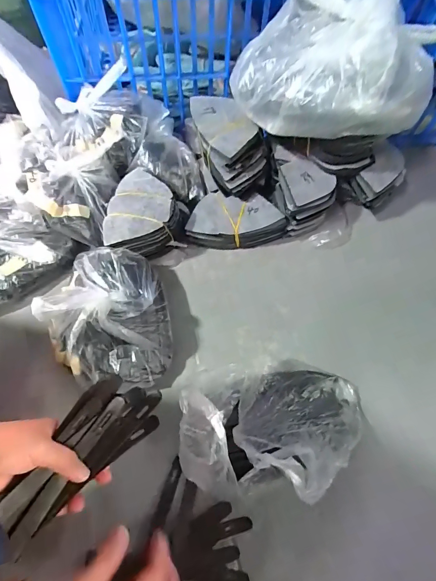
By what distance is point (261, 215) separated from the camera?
22.84 inches

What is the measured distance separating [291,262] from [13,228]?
0.466 meters

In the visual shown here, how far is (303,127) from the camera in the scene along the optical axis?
1.615 feet

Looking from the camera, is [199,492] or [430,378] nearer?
[199,492]

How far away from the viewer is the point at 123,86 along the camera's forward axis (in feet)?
1.931

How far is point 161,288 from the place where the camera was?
52.6 cm

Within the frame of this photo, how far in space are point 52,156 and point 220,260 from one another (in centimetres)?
32.5

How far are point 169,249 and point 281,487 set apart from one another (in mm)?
385

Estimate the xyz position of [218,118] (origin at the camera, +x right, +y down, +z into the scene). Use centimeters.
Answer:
(0.1, -29.3, 56.2)

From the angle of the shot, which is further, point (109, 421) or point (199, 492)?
point (199, 492)

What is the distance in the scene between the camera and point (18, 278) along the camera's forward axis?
52.6cm

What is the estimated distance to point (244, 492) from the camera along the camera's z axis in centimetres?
42.0

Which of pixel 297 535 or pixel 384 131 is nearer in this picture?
pixel 297 535

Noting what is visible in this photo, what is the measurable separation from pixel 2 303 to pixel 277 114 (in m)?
0.512

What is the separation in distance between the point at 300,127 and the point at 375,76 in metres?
0.110

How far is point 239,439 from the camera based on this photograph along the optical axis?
0.359 metres

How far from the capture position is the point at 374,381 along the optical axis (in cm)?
63.1

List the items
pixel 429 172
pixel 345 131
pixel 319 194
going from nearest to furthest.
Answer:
1. pixel 345 131
2. pixel 319 194
3. pixel 429 172

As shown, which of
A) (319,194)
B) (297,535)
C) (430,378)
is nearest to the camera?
(297,535)

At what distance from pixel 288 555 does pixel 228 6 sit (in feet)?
2.498

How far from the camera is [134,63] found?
2.448 ft

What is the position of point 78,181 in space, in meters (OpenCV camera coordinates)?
(-0.232, -0.182, 0.545)

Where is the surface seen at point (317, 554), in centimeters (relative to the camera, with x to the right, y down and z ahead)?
(11.7, 31.1, 39.4)
